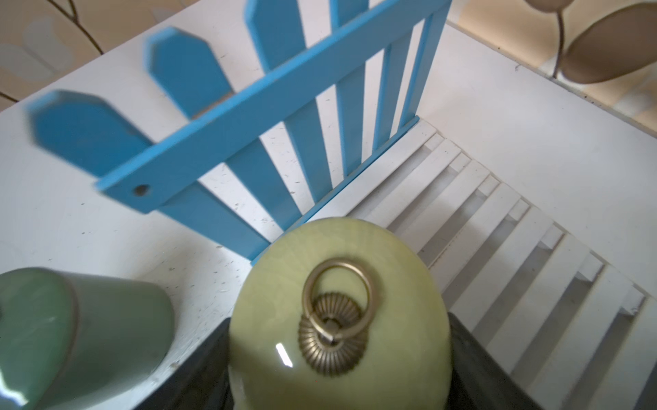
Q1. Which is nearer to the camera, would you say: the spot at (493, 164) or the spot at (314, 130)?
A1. spot at (314, 130)

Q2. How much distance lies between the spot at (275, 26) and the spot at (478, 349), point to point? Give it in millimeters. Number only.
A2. 127

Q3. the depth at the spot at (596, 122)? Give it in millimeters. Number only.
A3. 252

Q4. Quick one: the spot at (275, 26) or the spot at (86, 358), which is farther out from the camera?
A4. spot at (86, 358)

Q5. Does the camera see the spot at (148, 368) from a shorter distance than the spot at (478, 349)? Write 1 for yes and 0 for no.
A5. 0

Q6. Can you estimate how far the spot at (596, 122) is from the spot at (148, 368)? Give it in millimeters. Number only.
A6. 484

